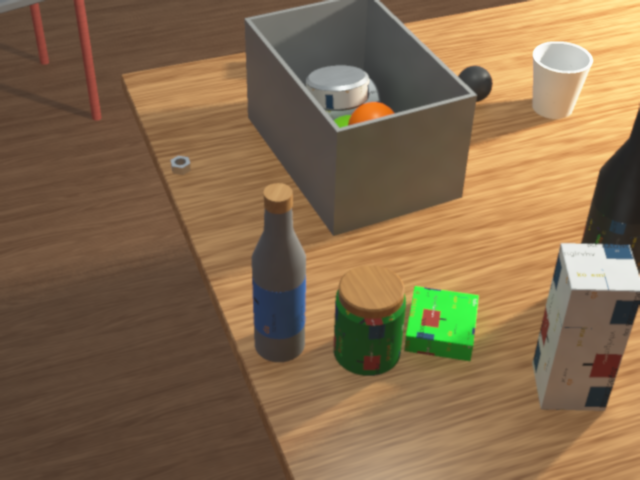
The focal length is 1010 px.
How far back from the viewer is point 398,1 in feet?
12.022

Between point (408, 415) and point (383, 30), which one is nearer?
point (408, 415)

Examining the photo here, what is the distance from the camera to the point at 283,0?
11.987 feet

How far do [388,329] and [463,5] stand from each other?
8.989 ft

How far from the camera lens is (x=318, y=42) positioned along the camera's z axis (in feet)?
4.967

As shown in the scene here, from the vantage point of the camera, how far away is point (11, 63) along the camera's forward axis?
3.306 m

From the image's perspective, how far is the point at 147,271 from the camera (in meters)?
2.586

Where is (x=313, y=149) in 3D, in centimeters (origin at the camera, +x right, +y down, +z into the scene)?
(-0.9, -11.9, 132.9)

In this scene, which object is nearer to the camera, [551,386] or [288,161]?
[551,386]

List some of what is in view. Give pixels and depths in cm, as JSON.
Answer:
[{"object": "jar", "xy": [369, 320], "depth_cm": 110.6}, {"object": "box", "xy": [441, 323], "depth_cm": 119.6}]

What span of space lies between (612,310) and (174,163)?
674 millimetres

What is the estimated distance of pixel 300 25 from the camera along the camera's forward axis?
58.29 inches

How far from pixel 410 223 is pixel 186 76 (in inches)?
19.29

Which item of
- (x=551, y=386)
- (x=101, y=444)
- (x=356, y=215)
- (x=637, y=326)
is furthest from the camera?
(x=101, y=444)

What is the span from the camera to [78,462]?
7.039 feet

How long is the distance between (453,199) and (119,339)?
123.3 centimetres

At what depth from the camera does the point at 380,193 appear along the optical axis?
4.393 ft

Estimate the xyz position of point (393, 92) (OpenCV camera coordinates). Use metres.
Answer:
(0.109, -0.220, 1.511)
